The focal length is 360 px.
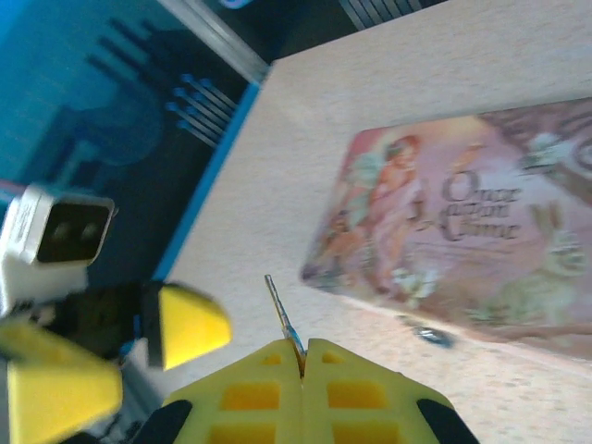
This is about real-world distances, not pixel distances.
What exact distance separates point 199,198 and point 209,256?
0.202m

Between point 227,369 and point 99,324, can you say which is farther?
point 99,324

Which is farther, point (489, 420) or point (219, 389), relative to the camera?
point (489, 420)

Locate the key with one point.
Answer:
(280, 313)

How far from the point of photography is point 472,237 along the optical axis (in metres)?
0.262

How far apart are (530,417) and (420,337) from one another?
10.2cm

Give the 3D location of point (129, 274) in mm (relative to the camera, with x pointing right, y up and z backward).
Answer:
(-357, -103, -765)

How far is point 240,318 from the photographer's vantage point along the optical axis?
0.527 metres

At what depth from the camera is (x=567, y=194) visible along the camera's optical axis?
0.758 feet

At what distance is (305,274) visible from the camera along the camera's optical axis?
1.160 ft

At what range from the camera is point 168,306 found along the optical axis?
255mm

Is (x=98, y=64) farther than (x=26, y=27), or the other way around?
(x=98, y=64)

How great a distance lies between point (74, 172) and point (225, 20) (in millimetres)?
449

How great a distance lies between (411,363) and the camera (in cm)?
33.8

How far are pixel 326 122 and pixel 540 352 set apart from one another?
46.5 centimetres

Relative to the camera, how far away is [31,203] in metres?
0.194

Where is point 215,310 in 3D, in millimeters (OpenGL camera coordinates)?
(-57, -59, -250)

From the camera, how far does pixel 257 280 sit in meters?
0.537
